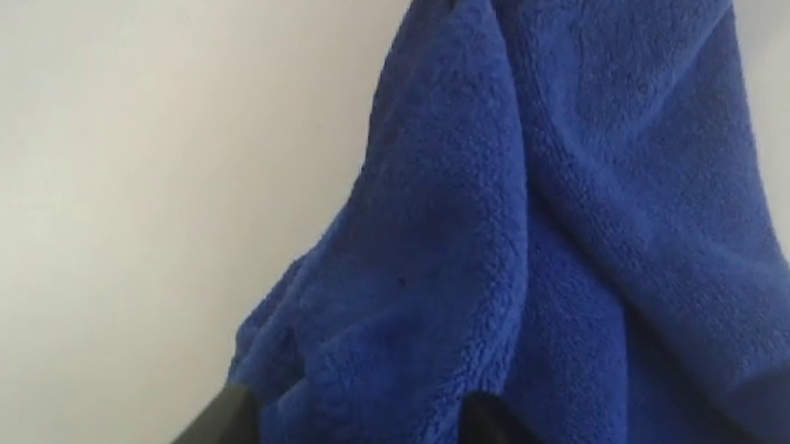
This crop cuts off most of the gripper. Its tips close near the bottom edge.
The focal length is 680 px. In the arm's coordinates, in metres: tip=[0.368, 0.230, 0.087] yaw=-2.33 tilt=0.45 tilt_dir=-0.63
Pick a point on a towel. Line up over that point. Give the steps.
Towel: at (553, 241)
Where the gripper would land: (366, 396)
Error right in the picture ≈ 0.045 m
Error up in the picture ≈ 0.041 m
Picture right, in the arm's axes = (cos(yaw), sin(yaw)) = (cos(-2.33), sin(-2.33)) = (-0.688, -0.725)
Picture up, in the arm's axes = (-sin(yaw), cos(yaw)) = (0.725, -0.688)
Move = error right × picture right + error up × picture up = 0.045 × (-0.688, -0.725) + 0.041 × (0.725, -0.688) = (-0.001, -0.061) m
Target = tip + move = (0.368, 0.230) + (-0.001, -0.061) = (0.367, 0.169) m
Length of the move = √((-0.001)² + (-0.061)²) = 0.061 m
Lined up to begin with (within 0.02 m)? 0.061 ≥ 0.02, so no
